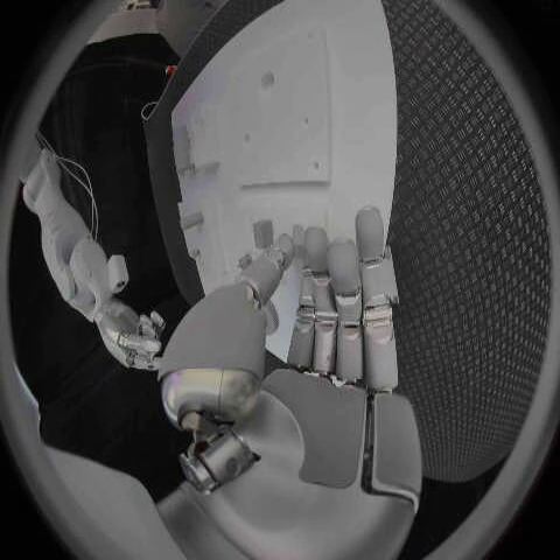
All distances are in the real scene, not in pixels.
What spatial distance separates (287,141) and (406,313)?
16.4 cm

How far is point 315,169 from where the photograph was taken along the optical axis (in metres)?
0.115

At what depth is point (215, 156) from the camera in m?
0.176

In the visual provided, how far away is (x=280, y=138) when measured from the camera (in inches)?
4.73

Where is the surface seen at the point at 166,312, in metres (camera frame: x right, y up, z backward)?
(-0.970, -0.220, -1.101)

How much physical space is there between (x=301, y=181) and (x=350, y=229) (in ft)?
0.172

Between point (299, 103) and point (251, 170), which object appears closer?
point (299, 103)

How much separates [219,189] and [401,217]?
21.9 cm

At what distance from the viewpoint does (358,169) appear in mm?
103

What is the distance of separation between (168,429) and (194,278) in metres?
0.624

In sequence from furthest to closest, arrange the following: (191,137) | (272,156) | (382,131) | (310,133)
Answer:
(191,137)
(272,156)
(310,133)
(382,131)

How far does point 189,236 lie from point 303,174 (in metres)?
0.277

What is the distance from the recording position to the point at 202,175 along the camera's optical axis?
217 mm

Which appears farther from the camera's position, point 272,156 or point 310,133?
point 272,156

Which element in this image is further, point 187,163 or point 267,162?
point 187,163

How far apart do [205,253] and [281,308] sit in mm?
171

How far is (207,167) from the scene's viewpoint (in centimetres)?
20.4

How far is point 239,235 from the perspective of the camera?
21.1 centimetres

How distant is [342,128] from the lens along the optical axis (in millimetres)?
96

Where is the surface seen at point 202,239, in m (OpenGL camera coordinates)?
(-0.146, 0.058, -0.264)

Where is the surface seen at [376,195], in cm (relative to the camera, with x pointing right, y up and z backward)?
(7.1, 5.1, -10.3)

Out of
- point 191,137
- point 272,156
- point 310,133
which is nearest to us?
point 310,133

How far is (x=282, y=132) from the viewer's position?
0.383 ft
